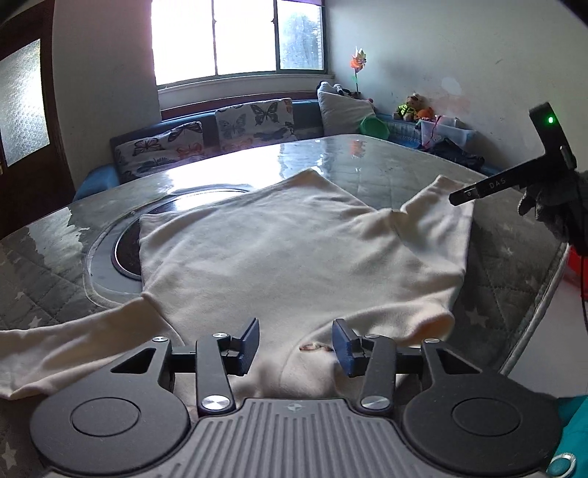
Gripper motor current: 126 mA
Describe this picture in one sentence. A cream garment is spread out on a dark, star-patterned surface in a room with a window and a cushioned seat, with a black gripper in the foreground and another at the right.
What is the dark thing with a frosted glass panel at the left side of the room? It is a door.
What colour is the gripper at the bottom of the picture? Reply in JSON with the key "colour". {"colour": "black"}
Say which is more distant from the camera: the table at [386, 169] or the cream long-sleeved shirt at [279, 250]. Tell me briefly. The table.
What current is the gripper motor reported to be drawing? The gripper motor is drawing 126 mA.
